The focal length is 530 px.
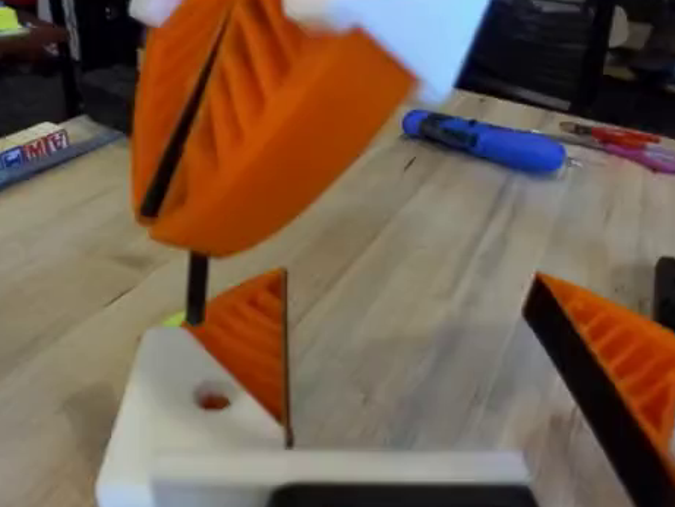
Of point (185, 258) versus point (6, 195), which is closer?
point (185, 258)

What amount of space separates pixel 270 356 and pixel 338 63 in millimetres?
70

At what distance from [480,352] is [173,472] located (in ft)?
1.172

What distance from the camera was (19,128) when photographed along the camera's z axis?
235.9 cm

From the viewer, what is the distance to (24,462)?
290mm

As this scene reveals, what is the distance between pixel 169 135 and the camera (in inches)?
4.53

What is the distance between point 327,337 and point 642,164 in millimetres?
578

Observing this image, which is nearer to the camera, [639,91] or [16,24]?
[16,24]

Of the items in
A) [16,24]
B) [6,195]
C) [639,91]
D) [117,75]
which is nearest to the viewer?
[6,195]

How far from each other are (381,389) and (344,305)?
9.0 centimetres

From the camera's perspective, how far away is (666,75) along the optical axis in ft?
5.664

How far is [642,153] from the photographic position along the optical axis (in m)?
0.765

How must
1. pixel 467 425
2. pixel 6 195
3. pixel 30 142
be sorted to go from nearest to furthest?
pixel 467 425, pixel 6 195, pixel 30 142

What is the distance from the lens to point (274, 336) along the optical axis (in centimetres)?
13.4

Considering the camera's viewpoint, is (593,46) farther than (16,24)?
Yes

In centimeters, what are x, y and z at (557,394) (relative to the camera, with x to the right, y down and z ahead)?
(15.5, 10.0, 39.5)

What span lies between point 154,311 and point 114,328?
0.033m

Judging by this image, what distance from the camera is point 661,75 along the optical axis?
1.731 meters

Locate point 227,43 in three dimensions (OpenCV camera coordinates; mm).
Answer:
(-22, -41, 104)

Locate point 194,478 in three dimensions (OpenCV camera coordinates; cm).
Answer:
(-2.5, 4.0, 9.1)

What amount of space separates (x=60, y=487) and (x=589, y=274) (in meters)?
0.474

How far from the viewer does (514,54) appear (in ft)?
6.003

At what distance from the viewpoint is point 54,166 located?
575 mm
